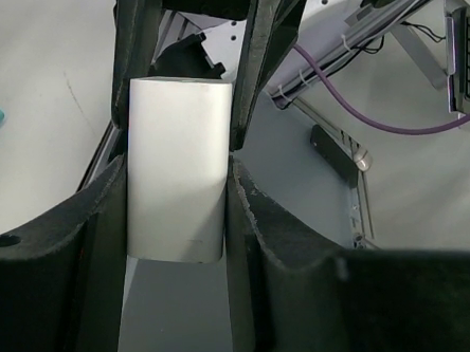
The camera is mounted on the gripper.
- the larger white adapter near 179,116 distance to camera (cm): 12.2
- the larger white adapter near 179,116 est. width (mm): 30
